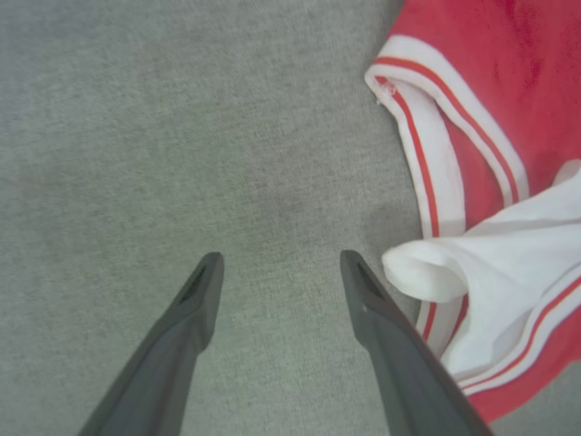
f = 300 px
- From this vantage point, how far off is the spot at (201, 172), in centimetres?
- 13.9 centimetres.
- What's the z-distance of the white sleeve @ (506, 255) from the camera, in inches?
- 5.2 inches.
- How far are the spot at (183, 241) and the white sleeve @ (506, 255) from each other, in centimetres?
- 15.1 centimetres.
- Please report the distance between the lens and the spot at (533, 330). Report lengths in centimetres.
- 14.0 centimetres.
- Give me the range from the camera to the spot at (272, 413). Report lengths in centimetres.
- 15.8 centimetres.
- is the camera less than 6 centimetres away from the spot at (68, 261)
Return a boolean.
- False
